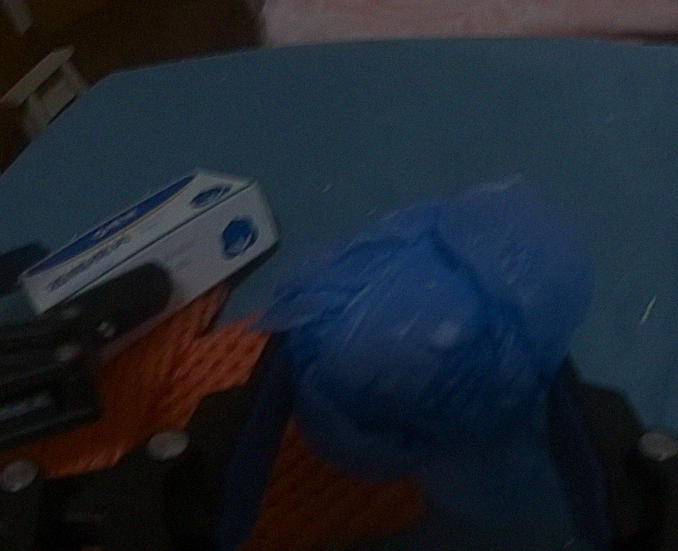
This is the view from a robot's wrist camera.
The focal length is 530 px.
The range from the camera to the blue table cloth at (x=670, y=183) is 19 centimetres.
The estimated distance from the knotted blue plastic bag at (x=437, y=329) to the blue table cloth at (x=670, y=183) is 16 centimetres.
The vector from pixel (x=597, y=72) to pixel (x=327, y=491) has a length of 26 centimetres.
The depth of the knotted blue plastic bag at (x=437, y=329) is 10 centimetres.
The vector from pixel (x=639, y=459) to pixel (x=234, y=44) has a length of 195 centimetres.
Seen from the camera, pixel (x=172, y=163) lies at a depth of 32 centimetres.
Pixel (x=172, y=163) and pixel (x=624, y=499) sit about 31 centimetres from each other.
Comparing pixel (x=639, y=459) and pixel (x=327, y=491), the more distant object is pixel (x=327, y=491).
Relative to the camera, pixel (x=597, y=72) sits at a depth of 26 centimetres.
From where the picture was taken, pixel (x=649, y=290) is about 17 centimetres away.
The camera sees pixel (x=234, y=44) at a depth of 176 centimetres.
